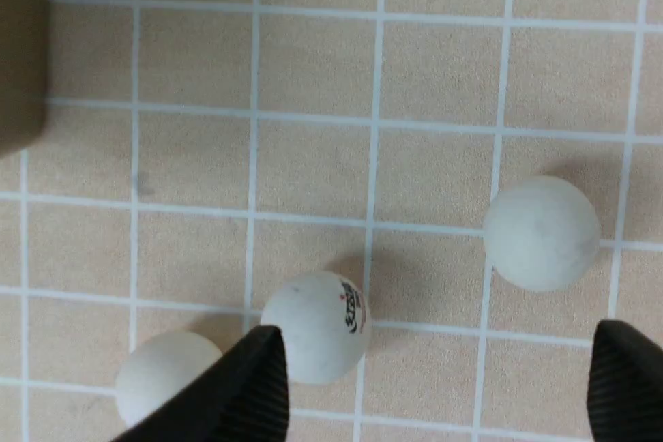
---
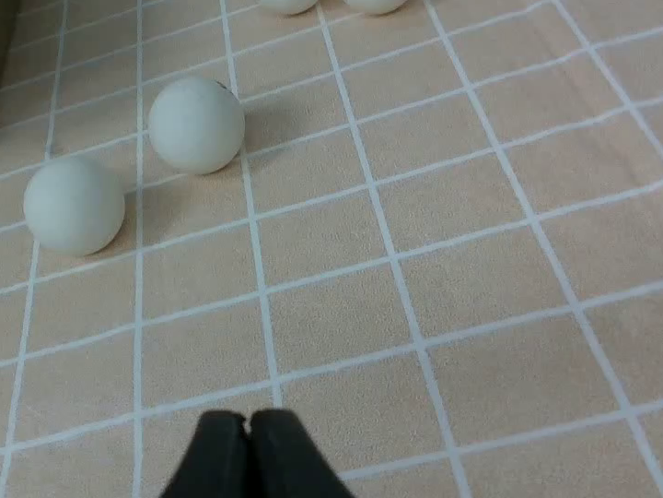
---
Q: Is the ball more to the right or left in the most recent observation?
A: left
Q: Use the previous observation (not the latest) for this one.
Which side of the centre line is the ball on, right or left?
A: right
